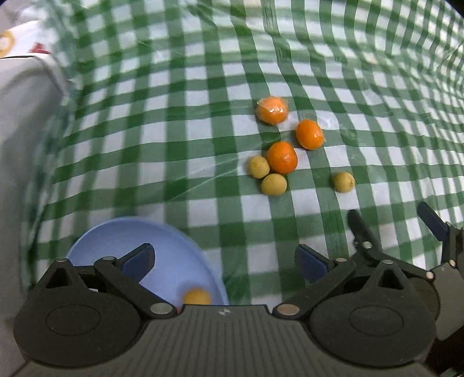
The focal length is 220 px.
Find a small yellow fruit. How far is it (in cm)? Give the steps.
Location: (273, 185)
Opposite edges: (274, 173), (274, 195)
Size in pixels = 195 - 173 = 22 px
Physical size: about 2.5 cm
Distance from the camera = focal length * physical size / size in pixels = 220 * 2.5 / 22 = 25.0 cm
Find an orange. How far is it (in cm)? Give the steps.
Location: (282, 159)
Opposite edges: (274, 143), (289, 172)
Size in pixels = sqrt((289 - 274)^2 + (172 - 143)^2) = 33 px
Physical size: about 3.7 cm
Distance from the camera = focal length * physical size / size in pixels = 220 * 3.7 / 33 = 24.7 cm
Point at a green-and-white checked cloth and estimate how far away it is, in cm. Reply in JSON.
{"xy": [155, 132], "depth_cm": 26.4}
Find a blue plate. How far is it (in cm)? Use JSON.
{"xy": [181, 268], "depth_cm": 20.7}
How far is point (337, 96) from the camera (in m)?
0.290
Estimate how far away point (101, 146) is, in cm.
26.0
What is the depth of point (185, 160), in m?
0.256
